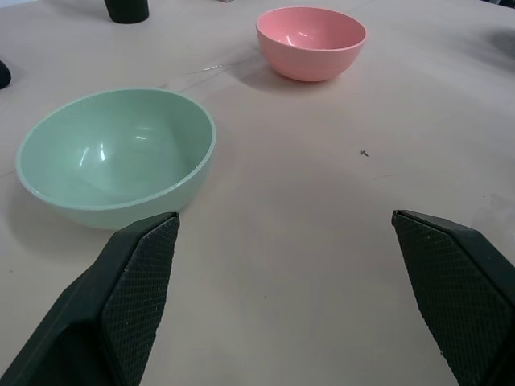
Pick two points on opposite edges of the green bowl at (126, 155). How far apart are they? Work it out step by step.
Physical size ≈ 13.1 cm
Opposite edges: (23, 187), (215, 129)
Size in pixels = √((215 − 23)² + (187 − 129)²) = 201 px
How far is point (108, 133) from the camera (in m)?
0.282
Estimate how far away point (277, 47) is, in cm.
34.3
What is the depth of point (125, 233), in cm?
7.7
